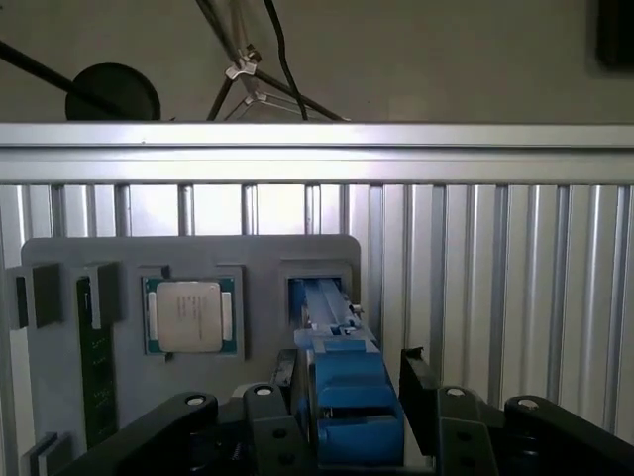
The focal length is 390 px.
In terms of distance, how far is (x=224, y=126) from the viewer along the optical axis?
0.784 feet

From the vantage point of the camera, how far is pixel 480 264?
9.86 inches

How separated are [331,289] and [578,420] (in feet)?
0.401

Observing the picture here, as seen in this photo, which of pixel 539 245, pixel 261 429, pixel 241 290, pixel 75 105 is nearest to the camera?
pixel 261 429

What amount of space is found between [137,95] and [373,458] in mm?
1085

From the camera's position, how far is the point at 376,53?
103.4 centimetres

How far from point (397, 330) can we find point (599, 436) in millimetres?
160

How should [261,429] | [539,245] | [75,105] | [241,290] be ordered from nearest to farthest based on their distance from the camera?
[261,429] < [241,290] < [539,245] < [75,105]

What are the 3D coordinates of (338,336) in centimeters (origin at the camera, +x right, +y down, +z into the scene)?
(0.7, 3.2, 13.6)

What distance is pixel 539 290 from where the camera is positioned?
25.3 cm

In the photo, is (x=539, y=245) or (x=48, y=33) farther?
(x=48, y=33)

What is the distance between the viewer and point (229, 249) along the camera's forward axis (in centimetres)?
23.7

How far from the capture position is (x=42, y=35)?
101.1 centimetres

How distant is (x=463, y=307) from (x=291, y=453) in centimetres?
19.7

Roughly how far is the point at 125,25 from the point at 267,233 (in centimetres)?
106.3

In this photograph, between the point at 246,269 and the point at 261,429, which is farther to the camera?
the point at 246,269

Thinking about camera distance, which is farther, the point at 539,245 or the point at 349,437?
the point at 539,245

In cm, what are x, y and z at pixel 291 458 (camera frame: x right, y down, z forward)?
(-0.5, 4.4, 8.1)

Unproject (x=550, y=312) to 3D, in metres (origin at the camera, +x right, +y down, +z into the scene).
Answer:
(0.153, 0.045, 0.254)

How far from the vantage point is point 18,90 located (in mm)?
1024

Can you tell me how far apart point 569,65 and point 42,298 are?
1285 mm

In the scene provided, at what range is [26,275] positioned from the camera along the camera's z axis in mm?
215

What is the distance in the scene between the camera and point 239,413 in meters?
0.107
